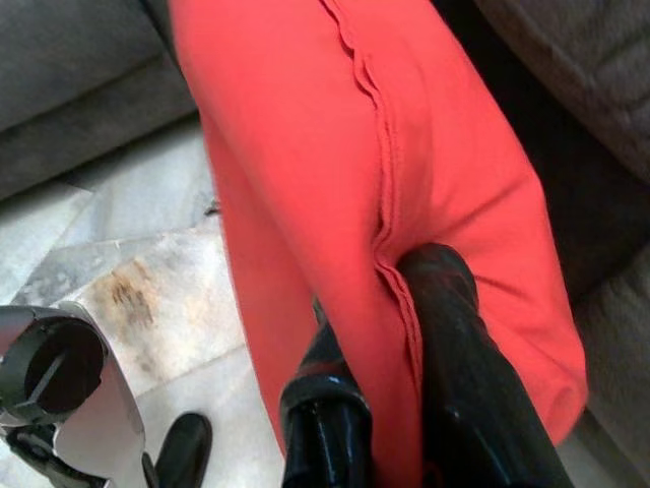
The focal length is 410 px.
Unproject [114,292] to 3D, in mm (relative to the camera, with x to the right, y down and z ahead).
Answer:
(-378, 93, 744)

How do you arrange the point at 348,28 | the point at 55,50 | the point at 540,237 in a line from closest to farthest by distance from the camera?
the point at 348,28, the point at 540,237, the point at 55,50

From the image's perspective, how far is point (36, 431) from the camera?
1.058 feet

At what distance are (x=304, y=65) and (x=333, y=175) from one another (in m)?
0.029

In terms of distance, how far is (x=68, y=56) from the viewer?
2.053ft

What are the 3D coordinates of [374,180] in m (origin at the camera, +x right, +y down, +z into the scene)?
(0.009, -0.010, 0.071)

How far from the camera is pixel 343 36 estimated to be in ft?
0.280

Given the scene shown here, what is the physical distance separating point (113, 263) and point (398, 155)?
81.8 centimetres

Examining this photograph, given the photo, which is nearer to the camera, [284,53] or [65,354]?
[284,53]

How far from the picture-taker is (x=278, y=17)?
93 millimetres

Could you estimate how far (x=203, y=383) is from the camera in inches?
24.72

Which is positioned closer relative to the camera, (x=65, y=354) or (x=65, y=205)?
(x=65, y=354)

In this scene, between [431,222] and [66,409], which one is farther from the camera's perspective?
[66,409]

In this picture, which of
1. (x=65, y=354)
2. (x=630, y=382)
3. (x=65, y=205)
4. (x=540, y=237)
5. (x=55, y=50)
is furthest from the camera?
(x=65, y=205)

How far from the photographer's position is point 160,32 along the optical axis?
2.212ft

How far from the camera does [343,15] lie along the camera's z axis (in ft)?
0.295

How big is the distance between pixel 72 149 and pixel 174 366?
0.473 meters

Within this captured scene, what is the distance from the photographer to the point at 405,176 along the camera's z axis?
76mm

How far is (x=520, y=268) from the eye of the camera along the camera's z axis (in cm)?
10.8

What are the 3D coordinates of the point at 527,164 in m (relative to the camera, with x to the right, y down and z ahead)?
(0.060, -0.023, 0.120)

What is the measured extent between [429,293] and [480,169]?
52mm

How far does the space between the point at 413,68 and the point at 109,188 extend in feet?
3.049

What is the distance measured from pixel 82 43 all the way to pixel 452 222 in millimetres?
714
